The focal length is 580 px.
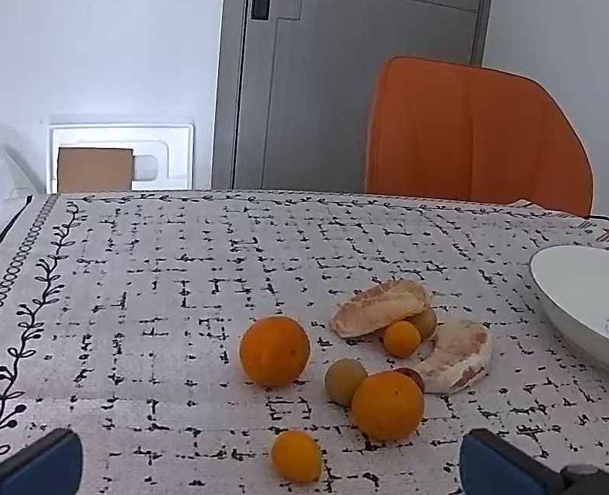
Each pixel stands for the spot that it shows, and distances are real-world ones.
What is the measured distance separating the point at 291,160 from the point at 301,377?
5.183 ft

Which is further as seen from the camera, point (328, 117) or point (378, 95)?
point (328, 117)

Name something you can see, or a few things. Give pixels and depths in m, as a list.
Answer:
- empty white bowl (587, 284): 0.485 m

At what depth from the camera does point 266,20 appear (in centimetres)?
168.2

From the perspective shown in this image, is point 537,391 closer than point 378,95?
Yes

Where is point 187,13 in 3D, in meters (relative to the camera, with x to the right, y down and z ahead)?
(-0.347, -0.722, 1.632)

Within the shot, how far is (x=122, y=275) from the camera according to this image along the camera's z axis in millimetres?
435

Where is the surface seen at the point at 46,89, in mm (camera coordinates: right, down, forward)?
(-797, -511, 1626)

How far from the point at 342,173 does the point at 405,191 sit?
107.1cm

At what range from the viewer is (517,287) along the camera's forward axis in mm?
496

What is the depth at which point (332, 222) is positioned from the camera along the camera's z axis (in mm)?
575

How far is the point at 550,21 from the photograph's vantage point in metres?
1.483

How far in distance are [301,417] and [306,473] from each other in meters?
0.053

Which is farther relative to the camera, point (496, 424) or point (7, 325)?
point (7, 325)

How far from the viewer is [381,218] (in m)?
0.602

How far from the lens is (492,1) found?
1.769m

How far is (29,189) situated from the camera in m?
1.589

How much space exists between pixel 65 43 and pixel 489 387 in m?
1.661
